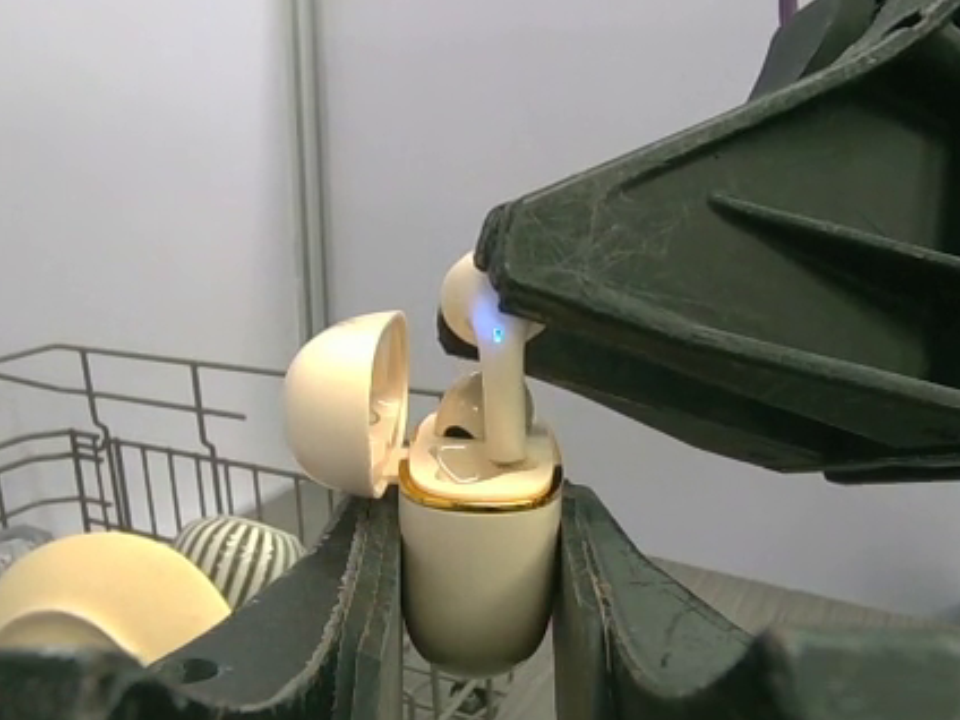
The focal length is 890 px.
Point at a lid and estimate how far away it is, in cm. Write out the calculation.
Pixel: (347, 383)
Endpoints: (347, 322), (347, 492)
Apparent size = 492 − 322 = 170 px
Actual size ≈ 2.3 cm
Depth = focal length × actual size / apparent size = 890 × 2.3 / 170 = 12.0 cm
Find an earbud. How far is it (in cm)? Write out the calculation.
Pixel: (472, 311)
Endpoints: (470, 256), (527, 432)
Apparent size = √((527 − 470)² + (432 − 256)²) = 185 px
Actual size ≈ 2.6 cm
Depth = focal length × actual size / apparent size = 890 × 2.6 / 185 = 12.5 cm
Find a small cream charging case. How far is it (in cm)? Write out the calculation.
Pixel: (478, 519)
Endpoints: (345, 323), (543, 634)
Apparent size = √((543 − 345)² + (634 − 323)²) = 369 px
Actual size ≈ 5.1 cm
Depth = focal length × actual size / apparent size = 890 × 5.1 / 369 = 12.3 cm
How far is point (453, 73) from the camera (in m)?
0.908
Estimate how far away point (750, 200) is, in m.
0.129
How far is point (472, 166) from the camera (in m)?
0.922
